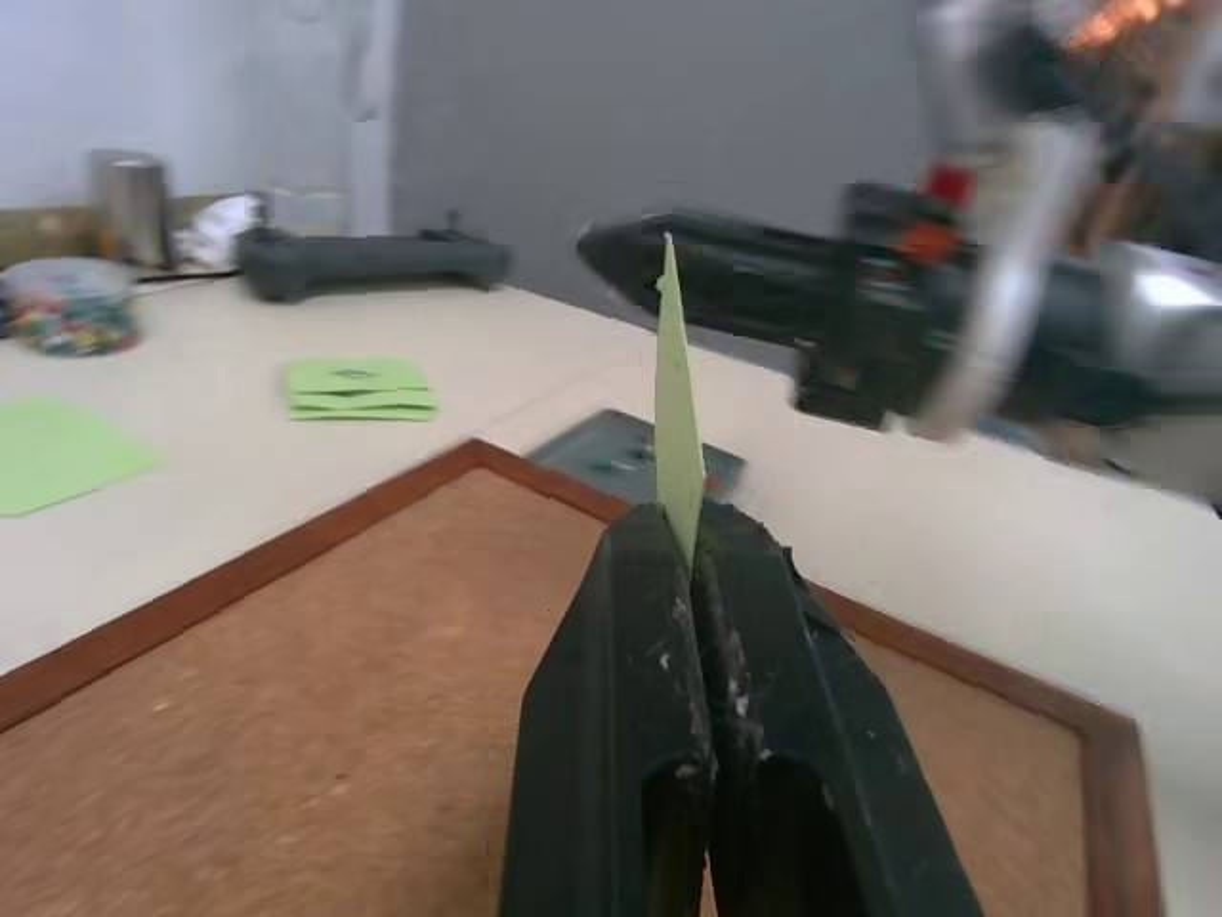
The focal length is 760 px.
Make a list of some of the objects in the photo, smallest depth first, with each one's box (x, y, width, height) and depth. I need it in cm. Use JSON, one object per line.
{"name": "brown cork board", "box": [0, 443, 1159, 474], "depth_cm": 21.2}
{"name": "clear plastic container", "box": [0, 258, 139, 97], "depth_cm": 40.7}

